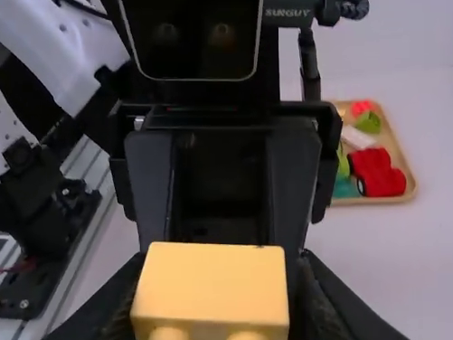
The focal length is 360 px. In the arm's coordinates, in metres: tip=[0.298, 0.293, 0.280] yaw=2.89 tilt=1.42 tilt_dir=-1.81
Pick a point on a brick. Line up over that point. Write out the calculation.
Brick: at (210, 285)
Going straight down, the gripper lands: below the image
Offset right in the image ≈ 0.000 m
Offset up in the image ≈ -0.015 m, after correcting for the viewing angle (in raw pixels, the point is above the landing spot)
Image right, in the arm's axes = (cos(yaw), sin(yaw)) = (cos(2.89), sin(2.89)) = (-0.969, 0.249)
Image up, in the arm's axes = (-sin(yaw), cos(yaw)) = (-0.249, -0.969)
Move = offset right × image right + offset up × image up = 0.000 × (-0.969, 0.249) + (-0.015) × (-0.249, -0.969) = (0.004, 0.015) m
New position = tip + move = (0.298, 0.293) + (0.004, 0.015) = (0.302, 0.308) m
Length of the move = √(0.004² + 0.015²) = 0.016 m
Lined up before the move (within 0.02 m)? 0.016 < 0.02, so yes
